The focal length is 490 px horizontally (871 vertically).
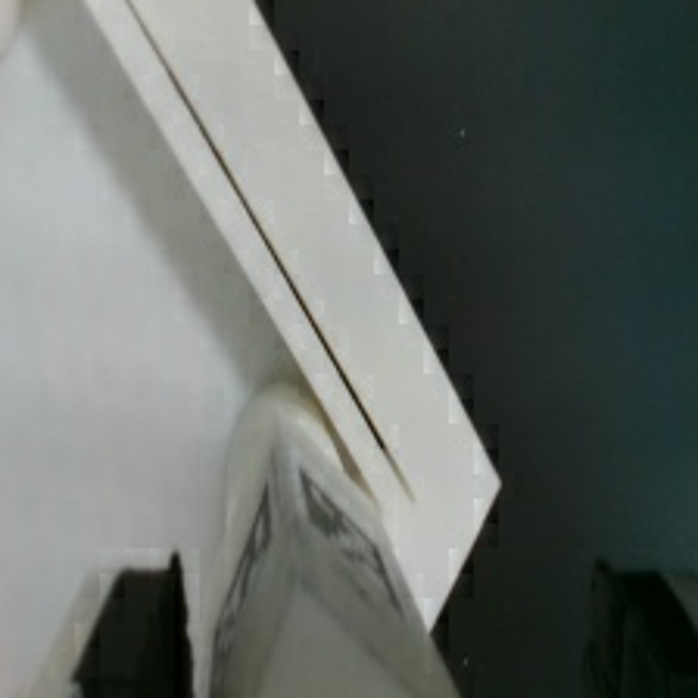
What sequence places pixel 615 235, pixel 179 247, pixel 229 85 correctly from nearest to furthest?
pixel 229 85
pixel 179 247
pixel 615 235

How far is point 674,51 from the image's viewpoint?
0.191 m

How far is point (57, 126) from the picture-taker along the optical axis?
131 mm

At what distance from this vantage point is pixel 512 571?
0.193 m

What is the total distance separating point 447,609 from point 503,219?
8.4cm

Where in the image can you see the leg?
[313, 562]

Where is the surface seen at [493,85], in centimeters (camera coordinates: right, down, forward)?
(4.8, -5.0, 17.1)

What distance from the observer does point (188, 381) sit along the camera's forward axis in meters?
0.145

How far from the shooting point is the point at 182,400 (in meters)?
0.145

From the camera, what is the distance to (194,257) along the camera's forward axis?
0.142m

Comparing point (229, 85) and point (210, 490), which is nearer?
point (229, 85)

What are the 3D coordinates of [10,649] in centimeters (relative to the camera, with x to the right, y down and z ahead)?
(-9.7, 4.9, 13.9)

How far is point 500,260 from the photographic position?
0.178m

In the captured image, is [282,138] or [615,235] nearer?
[282,138]

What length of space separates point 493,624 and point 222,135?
0.474ft

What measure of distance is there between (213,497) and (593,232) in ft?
0.485

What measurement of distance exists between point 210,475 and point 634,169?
6.62 inches

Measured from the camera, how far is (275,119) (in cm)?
12.3
